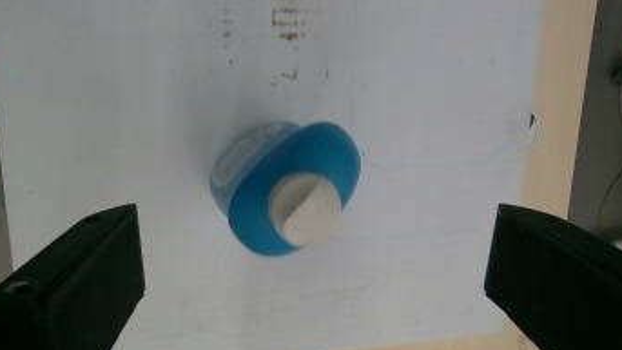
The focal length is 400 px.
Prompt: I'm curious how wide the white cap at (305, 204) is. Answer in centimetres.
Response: 3.2

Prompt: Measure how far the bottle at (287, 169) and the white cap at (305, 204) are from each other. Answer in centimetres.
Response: 2.5

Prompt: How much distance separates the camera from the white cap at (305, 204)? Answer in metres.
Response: 0.175

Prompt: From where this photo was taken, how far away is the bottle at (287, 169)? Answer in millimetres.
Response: 192

